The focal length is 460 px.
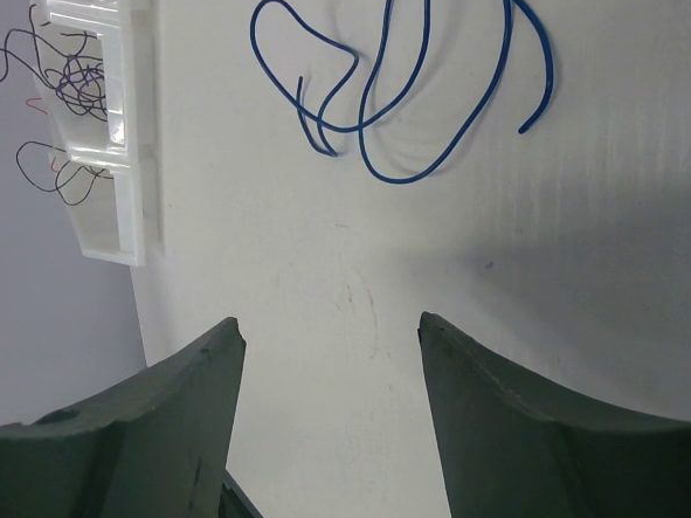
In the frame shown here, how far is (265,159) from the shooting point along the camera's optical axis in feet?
0.892

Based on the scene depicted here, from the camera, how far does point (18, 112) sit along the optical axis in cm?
66.0

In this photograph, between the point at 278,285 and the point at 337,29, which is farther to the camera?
the point at 278,285

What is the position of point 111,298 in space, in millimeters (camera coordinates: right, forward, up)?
(-400, 767, -68)

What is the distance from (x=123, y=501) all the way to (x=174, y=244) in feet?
1.432

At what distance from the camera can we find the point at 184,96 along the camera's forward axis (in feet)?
1.214

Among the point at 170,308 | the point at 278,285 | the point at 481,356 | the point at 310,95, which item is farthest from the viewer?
the point at 170,308

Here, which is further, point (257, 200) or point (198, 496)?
point (257, 200)

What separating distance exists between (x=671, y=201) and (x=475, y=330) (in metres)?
0.074

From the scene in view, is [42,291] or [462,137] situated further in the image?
[42,291]

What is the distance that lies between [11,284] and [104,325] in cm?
15.1

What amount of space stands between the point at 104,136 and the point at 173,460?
43.3 cm

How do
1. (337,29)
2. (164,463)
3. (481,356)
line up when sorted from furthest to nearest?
(337,29)
(481,356)
(164,463)

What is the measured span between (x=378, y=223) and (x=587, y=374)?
0.325 ft

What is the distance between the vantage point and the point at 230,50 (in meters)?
0.286

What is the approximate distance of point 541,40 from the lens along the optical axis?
0.414 ft

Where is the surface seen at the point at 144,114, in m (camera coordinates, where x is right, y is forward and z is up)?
(-0.187, 0.422, 0.135)

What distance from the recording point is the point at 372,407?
0.223 metres

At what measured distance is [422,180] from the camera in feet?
0.564

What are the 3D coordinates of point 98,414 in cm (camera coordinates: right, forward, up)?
(-4.0, 7.2, -2.5)

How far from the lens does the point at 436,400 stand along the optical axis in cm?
12.8

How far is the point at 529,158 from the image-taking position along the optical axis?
0.136 m

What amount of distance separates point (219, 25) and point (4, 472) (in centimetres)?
30.6
